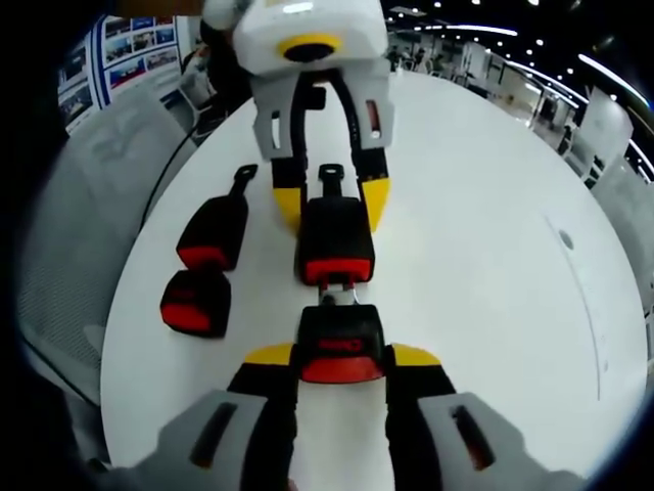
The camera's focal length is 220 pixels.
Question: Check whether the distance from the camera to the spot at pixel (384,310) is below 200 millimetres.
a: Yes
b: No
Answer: a

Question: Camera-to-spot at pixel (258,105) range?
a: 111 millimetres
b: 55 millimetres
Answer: a

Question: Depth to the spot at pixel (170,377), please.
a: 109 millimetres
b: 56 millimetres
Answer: a

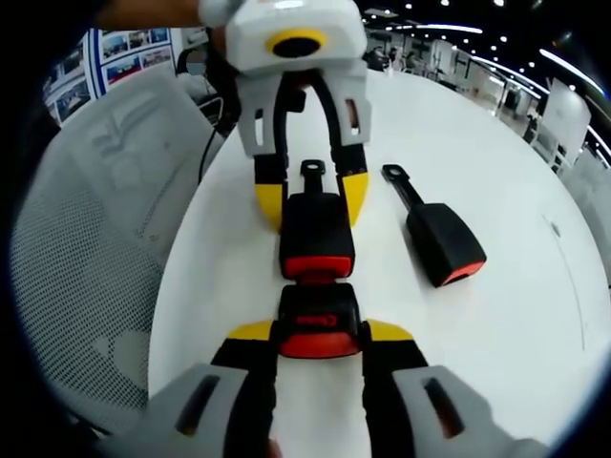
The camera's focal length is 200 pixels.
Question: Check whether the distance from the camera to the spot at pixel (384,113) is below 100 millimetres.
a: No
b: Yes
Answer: a

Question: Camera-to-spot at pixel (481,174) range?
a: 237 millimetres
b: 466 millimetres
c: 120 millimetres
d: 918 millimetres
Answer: a

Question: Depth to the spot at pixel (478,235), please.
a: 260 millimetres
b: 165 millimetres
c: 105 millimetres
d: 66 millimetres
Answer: b

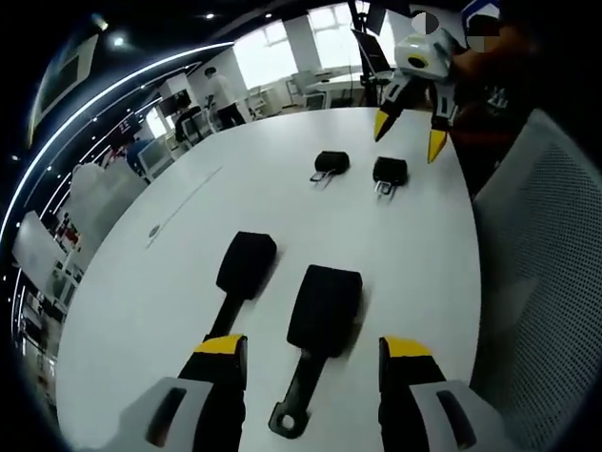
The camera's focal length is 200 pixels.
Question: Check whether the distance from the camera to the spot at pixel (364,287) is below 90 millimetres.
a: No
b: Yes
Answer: a

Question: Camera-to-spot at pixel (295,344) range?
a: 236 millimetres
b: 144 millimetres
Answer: b

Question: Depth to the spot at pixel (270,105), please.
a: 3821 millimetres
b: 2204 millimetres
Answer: a

